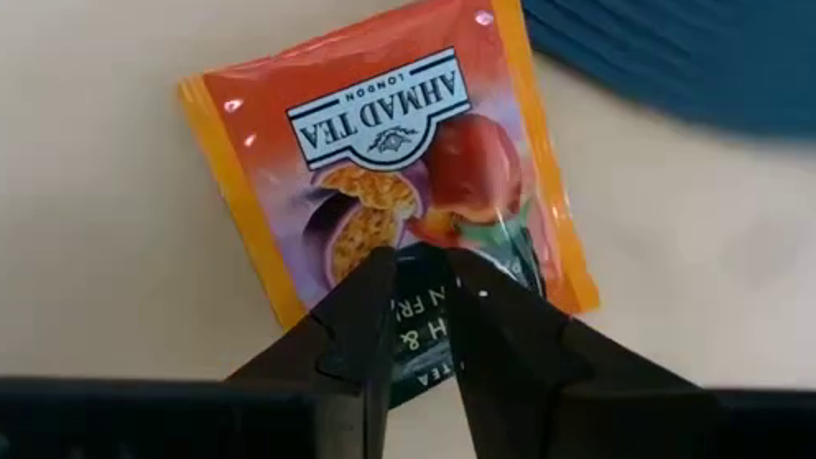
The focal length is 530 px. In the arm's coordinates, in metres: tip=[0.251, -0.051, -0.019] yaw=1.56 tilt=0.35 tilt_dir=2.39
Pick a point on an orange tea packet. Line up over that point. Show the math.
Orange tea packet: pixel (382, 140)
Where the gripper would land: (402, 272)
Gap right in the picture ≈ -0.007 m
Gap up in the picture ≈ 0.027 m
Picture right, in the arm's axes = (cos(yaw), sin(yaw)) = (cos(1.56), sin(1.56)) = (0.011, 1.000)
Picture up, in the arm's axes = (-sin(yaw), cos(yaw)) = (-1.000, 0.011)
Move = gap right × picture right + gap up × picture up = -0.007 × (0.011, 1.000) + 0.027 × (-1.000, 0.011) = (-0.027, -0.007) m
Goal = tip + move = (0.251, -0.051) + (-0.027, -0.007) = (0.224, -0.058) m
Length of the move = √((-0.027)² + (-0.007)²) = 0.028 m
Lined up before the move (within 0.02 m)? 0.028 ≥ 0.02, so no
